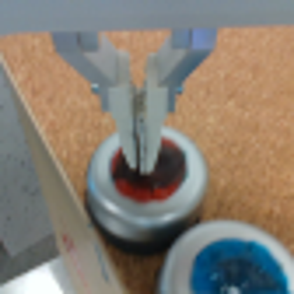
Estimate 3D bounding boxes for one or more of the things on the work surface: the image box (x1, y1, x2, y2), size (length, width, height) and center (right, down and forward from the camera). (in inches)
silver round push light: [88, 126, 206, 252]; [2.6, 2.4, 1.7]; [0.0, 1.1, 8.4] in

